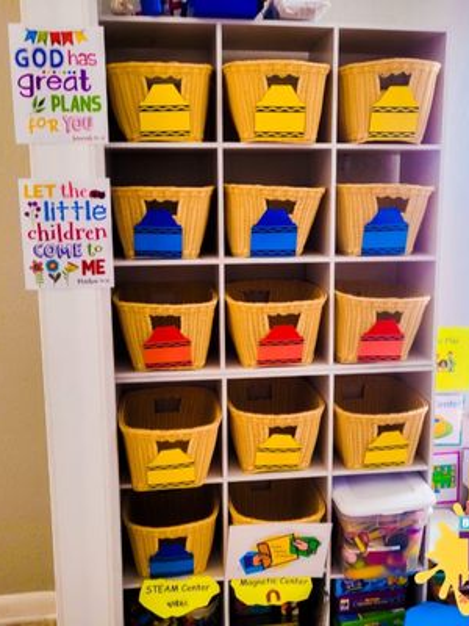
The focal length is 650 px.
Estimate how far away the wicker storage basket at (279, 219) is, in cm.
174.7
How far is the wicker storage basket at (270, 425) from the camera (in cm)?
180.6
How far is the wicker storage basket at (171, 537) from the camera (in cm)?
181.2
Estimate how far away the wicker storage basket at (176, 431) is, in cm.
175.0
